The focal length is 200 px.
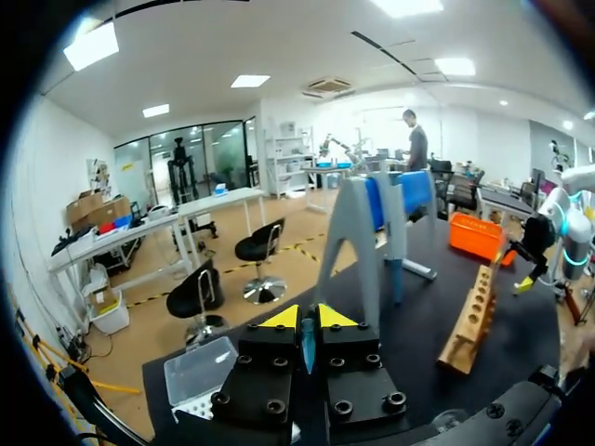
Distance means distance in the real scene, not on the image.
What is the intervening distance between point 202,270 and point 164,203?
4932 mm

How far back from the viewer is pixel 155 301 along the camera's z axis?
4.577 ft

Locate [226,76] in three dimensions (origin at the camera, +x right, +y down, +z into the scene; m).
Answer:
(-1.371, -2.650, 2.346)

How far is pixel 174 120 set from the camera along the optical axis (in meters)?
3.76

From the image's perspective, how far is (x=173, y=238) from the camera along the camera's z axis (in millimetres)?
2368

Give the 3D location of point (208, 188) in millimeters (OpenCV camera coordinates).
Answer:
(-2845, -1294, 5100)

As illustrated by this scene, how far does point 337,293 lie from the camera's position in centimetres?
44.0

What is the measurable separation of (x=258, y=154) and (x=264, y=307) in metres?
4.28

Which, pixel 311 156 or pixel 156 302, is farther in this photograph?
pixel 311 156

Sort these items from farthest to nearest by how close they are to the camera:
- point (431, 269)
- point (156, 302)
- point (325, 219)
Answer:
point (325, 219) > point (156, 302) > point (431, 269)

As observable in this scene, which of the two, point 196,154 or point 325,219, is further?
point 196,154

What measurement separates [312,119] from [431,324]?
560.6 cm

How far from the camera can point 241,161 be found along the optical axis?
5.48 metres

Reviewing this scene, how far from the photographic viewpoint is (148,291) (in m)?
1.52

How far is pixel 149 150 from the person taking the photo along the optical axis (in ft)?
12.00

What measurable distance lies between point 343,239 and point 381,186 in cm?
8.8

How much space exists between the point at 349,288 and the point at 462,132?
5.36 meters

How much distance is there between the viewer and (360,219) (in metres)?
0.23

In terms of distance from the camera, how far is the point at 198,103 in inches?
129.42

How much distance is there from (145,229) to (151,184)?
4.35m

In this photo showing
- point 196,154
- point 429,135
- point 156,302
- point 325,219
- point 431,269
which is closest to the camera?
point 431,269

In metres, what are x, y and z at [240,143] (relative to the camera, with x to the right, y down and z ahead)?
(-2.014, -2.690, 5.267)
